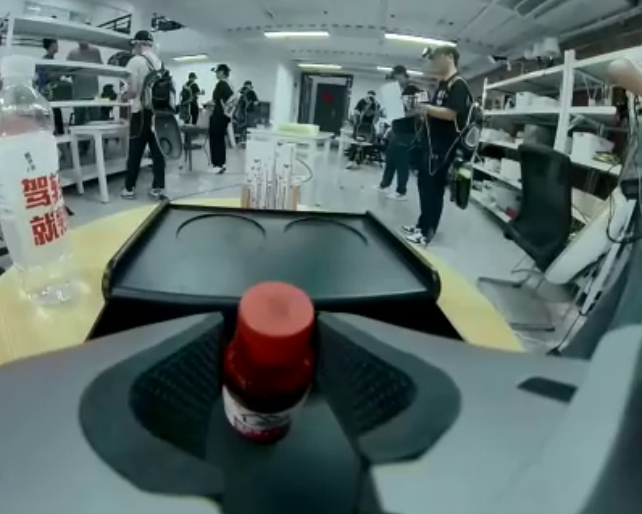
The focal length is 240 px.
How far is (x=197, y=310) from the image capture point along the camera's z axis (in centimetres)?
14.1

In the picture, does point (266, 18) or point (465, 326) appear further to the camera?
point (266, 18)

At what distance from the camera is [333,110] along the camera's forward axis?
441.0 centimetres

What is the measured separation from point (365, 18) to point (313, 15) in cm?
94.9

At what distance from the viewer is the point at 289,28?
345.2cm

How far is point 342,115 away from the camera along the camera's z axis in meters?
4.463

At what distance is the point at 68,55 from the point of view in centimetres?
134.1

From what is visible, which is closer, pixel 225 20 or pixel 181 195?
pixel 181 195

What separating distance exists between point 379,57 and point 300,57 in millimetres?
1704

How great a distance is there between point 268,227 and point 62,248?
0.668 ft

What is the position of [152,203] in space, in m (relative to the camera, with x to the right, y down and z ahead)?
(-1.636, -0.461, 1.981)

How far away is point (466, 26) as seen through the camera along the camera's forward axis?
2.743 metres

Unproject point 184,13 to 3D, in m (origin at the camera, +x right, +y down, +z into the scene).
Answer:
(-2.285, -4.213, 2.464)

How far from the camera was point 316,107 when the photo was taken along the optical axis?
14.374 ft

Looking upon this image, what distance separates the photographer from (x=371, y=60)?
4103 mm

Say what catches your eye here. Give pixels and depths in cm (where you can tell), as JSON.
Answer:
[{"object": "small bottle", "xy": [273, 363]}, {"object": "black box", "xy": [265, 257], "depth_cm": 19.9}]

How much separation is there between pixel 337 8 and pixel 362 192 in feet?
10.441
